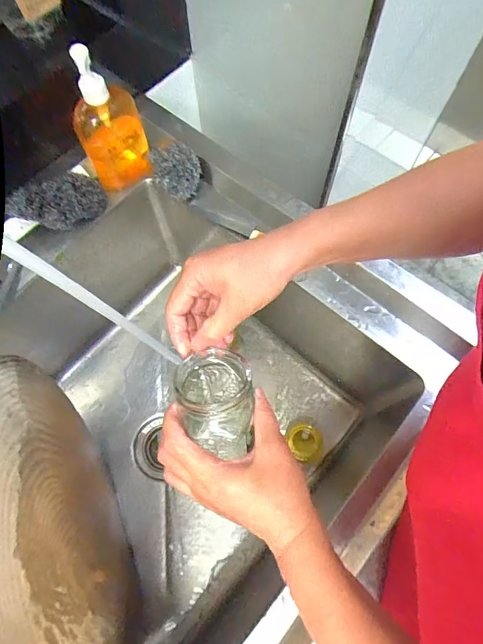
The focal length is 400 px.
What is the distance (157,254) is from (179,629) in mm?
658

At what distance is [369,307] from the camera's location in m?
0.525

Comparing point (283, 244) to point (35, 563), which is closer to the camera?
point (283, 244)

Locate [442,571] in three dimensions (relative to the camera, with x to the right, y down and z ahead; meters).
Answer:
(0.096, 0.119, 0.189)

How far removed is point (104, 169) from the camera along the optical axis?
579 mm

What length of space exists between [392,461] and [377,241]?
0.902 ft

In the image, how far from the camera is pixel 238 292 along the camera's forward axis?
31.4cm

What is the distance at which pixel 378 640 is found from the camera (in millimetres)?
244

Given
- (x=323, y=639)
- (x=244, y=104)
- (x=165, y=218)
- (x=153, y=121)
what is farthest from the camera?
(x=244, y=104)

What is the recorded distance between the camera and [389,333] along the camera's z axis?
1.679ft

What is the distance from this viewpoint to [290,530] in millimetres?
289

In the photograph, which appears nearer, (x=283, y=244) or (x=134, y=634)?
(x=283, y=244)

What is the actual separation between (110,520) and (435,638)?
24.02 inches

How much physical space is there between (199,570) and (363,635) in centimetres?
50.0

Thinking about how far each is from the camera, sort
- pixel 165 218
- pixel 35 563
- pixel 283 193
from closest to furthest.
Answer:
pixel 35 563, pixel 283 193, pixel 165 218

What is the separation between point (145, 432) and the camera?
0.758 meters

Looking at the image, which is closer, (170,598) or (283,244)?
(283,244)

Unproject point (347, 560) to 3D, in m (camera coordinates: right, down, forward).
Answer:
(0.111, 0.251, 0.418)

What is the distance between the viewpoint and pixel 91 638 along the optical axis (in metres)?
0.453

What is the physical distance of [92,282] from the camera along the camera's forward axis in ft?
2.529

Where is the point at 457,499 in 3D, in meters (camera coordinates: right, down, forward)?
(0.103, 0.085, 0.190)

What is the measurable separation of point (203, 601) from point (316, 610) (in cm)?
48.0

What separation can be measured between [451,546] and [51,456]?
48.7 centimetres
